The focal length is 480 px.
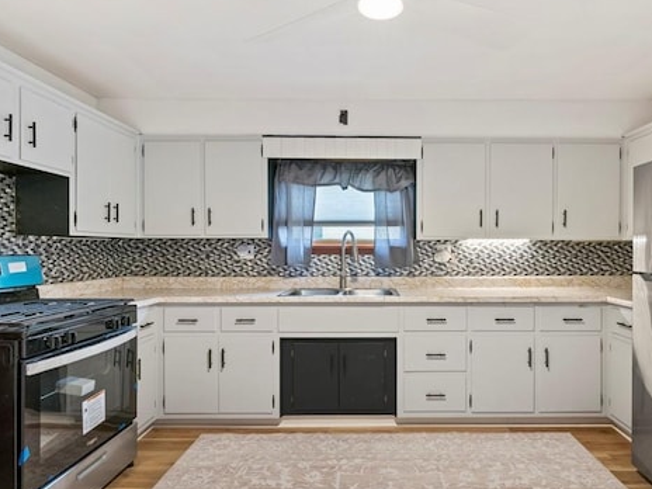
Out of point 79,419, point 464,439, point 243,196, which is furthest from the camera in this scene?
point 243,196

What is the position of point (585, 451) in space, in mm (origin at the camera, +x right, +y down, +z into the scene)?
(1594, 1275, 2770)

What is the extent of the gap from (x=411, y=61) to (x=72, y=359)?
244 cm

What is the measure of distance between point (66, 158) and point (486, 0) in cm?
250

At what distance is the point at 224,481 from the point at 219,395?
89cm

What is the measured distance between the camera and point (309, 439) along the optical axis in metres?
3.10

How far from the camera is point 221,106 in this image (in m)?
3.88

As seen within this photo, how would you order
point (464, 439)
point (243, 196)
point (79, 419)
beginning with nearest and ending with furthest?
1. point (79, 419)
2. point (464, 439)
3. point (243, 196)

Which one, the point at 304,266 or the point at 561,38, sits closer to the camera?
the point at 561,38

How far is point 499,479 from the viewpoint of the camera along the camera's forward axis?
245 cm

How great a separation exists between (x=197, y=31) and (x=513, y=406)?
311 cm

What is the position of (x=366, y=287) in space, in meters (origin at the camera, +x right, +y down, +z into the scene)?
(0.34, 0.35, 3.91)

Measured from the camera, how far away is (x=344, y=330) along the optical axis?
337 cm

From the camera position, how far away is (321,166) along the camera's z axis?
3907 mm

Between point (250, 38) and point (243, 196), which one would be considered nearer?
point (250, 38)

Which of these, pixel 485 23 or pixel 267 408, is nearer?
pixel 485 23

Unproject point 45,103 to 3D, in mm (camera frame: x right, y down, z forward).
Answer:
(-1541, -780, 2820)

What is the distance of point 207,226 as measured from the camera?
3.79 m

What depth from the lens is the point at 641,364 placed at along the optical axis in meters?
2.41

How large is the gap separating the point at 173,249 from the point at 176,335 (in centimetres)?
90

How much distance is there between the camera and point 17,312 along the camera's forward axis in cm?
231

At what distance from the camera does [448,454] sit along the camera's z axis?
9.17ft

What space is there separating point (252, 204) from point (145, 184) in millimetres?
833
